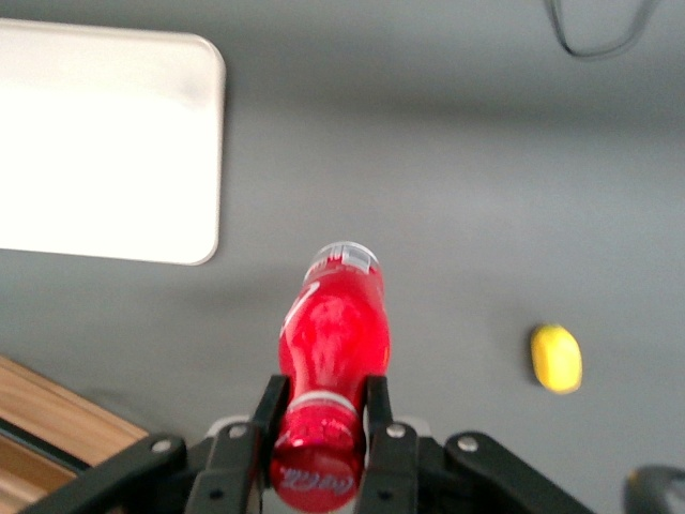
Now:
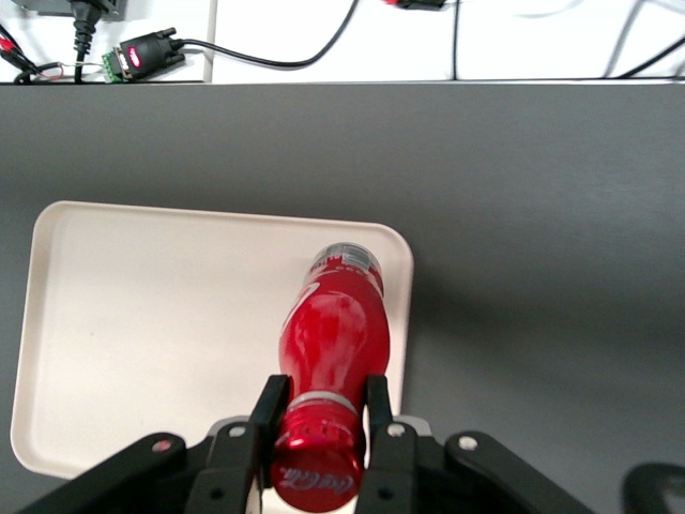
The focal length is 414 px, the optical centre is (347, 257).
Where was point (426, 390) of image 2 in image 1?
[231, 158]
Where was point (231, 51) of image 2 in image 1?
out of view
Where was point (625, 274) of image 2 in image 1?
[357, 73]
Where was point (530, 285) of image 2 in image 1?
[297, 82]
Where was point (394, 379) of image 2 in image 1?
[208, 152]
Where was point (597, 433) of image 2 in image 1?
[340, 180]
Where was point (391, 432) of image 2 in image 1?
on the gripper
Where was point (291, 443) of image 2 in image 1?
moved
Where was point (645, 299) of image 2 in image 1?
[369, 90]
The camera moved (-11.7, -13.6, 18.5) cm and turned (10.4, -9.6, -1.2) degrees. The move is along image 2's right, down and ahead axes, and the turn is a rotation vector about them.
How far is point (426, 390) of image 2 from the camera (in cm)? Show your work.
Match in image 1: (231, 158)
Lens distortion: small
Corrected for the turn = (231, 158) rotated by (-10.4, 9.6, 1.2) degrees = (306, 235)
Parallax in y = 235 - 390 = -155 px
Pixels from centre = 235 - 257 = -22 px
Depth = (focal length * move down - pixels from centre * move ahead) / parallax = (414 * (-13.6) - (-22) * 18.5) / (-155) = (-5630.4 - (-407)) / (-155) = -5223.4 / (-155) = 33.7 cm
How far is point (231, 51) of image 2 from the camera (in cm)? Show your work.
Match in image 1: out of view, so can't triangulate
Depth: about 38.6 cm
